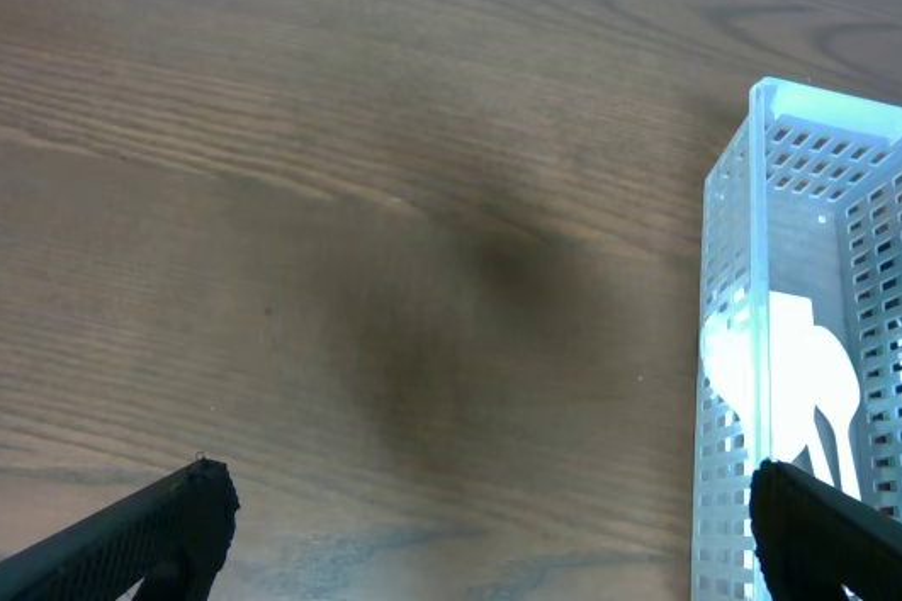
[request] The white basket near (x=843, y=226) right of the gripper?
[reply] Yes.
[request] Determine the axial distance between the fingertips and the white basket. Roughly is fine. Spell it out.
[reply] Thirty centimetres.
